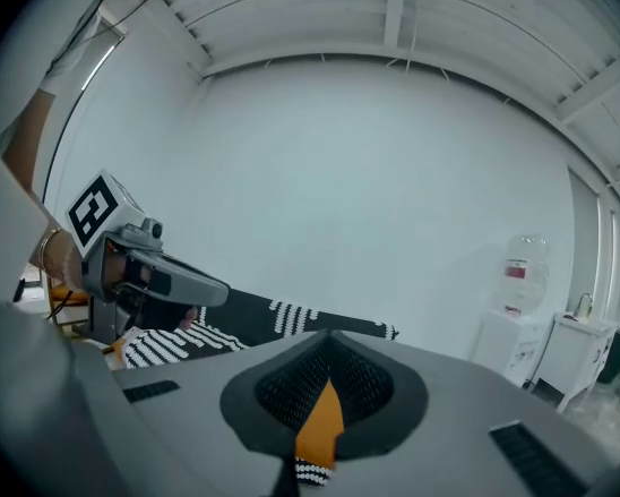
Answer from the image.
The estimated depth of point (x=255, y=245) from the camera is 119.4 cm.
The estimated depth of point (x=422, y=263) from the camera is 94.1 cm.
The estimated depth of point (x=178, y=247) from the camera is 137.6 cm.
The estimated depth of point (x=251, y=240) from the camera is 120.2 cm.
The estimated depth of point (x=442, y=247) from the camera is 91.2 cm.
